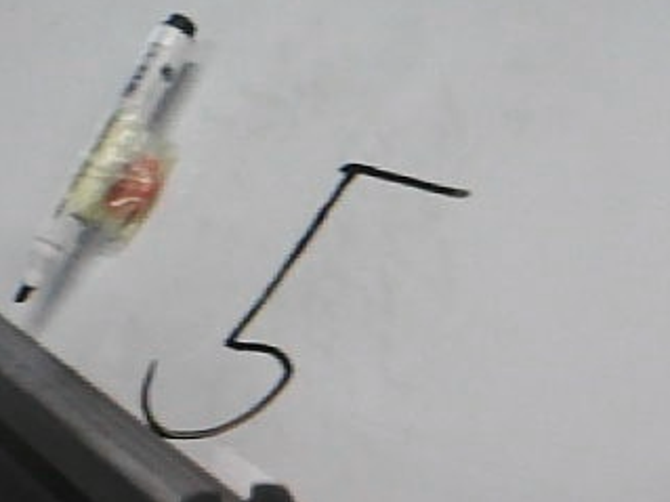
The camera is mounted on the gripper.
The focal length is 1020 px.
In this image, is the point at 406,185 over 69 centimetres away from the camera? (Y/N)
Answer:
N.
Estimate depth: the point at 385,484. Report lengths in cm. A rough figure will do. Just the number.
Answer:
31
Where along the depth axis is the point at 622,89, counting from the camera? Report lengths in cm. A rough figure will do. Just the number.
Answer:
33
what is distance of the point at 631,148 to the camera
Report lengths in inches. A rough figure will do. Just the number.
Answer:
13
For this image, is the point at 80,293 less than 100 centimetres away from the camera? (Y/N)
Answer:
Y.
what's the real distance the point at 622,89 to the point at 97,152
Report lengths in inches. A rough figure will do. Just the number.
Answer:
8
